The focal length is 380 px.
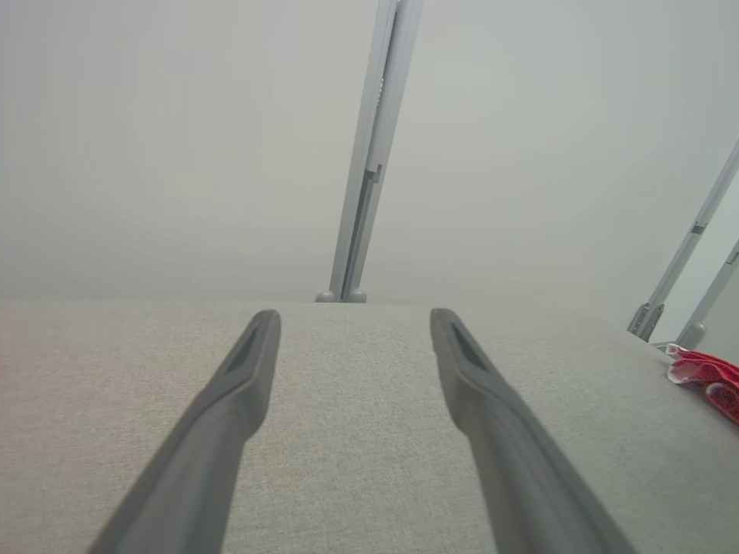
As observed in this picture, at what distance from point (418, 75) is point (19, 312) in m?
0.643

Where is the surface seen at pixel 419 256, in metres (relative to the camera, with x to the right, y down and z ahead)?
(0.106, -0.042, 0.808)

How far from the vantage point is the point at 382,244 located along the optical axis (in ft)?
2.510

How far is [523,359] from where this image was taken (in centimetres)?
42.9

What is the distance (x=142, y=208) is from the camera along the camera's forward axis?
0.565 metres

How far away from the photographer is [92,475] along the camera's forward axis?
0.635 ft

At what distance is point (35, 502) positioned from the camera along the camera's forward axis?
0.572 ft

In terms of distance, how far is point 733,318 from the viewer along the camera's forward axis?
967mm

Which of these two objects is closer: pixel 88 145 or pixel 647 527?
pixel 647 527

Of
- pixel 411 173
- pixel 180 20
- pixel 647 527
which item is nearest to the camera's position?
pixel 647 527

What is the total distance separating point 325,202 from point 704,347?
1.113 metres

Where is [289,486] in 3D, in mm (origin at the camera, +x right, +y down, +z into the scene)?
(-48, 124, 216)

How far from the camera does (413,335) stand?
0.425 m

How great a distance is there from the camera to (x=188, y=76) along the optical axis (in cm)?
52.4

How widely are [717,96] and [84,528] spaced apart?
1.304 metres

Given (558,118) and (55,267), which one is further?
(558,118)

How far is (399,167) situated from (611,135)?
49.5 centimetres

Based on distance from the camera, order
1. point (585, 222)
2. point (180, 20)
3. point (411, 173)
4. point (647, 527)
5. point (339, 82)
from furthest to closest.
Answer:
point (585, 222) > point (411, 173) > point (339, 82) > point (180, 20) > point (647, 527)

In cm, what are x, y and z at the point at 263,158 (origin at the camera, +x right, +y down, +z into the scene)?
(-16.9, -18.8, 60.6)

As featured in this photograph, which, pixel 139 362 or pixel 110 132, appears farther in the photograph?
pixel 110 132

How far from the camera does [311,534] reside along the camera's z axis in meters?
0.195

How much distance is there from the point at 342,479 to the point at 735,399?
1.425ft

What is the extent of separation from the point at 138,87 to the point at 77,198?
0.591 feet
